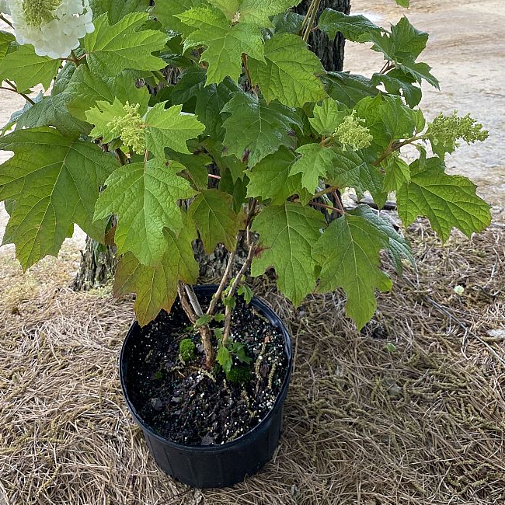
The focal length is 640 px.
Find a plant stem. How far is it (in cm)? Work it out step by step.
Location: (234, 290)
Edges: (221, 343), (252, 242)
Size in the image = sqrt((252 - 221)^2 + (343 - 242)^2) = 106 px
Actual size: about 16.8 cm
Depth = focal length * actual size / size in the image = 640 * 16.8 / 106 = 101.4 cm
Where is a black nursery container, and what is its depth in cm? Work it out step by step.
Location: (215, 454)
Edges: (203, 487), (254, 297)
Size in the image = sqrt((254 - 203)^2 + (487 - 297)^2) = 197 px
Actual size: about 31.9 cm
Depth = focal length * actual size / size in the image = 640 * 31.9 / 197 = 103.6 cm
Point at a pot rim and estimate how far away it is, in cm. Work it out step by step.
Location: (248, 433)
Edges: (137, 424), (290, 342)
Size in the image = sqrt((290 - 137)^2 + (424 - 342)^2) = 174 px
Actual size: about 28.2 cm
Depth = focal length * actual size / size in the image = 640 * 28.2 / 174 = 103.7 cm
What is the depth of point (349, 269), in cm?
78.1
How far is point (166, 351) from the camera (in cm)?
117.9
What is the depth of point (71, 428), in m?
1.178
